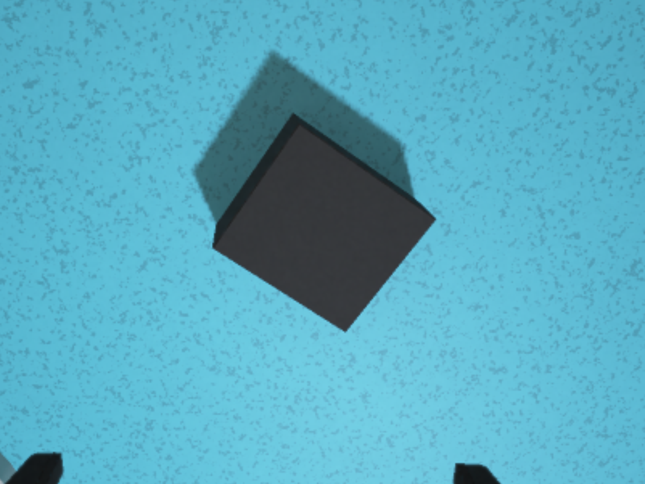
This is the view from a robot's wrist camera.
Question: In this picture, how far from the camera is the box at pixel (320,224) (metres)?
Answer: About 0.314 metres

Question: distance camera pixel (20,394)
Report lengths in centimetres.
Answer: About 37.2 centimetres

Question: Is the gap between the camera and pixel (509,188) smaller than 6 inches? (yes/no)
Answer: No

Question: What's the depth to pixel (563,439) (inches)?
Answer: About 16.8 inches

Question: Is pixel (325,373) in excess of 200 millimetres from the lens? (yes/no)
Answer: Yes

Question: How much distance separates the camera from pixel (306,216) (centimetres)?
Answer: About 31.2 centimetres

